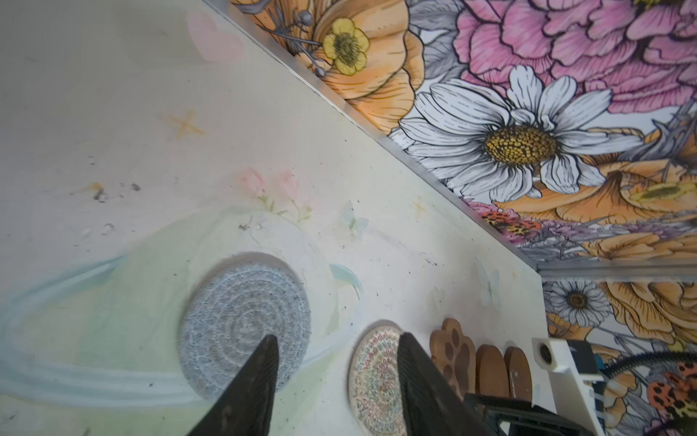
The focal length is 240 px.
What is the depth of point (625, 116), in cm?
30.0
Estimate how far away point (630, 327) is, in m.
0.60
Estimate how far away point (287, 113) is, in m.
0.28
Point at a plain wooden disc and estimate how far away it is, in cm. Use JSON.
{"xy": [516, 360], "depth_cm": 48.0}
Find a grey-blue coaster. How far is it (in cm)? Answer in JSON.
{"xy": [250, 303], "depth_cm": 21.1}
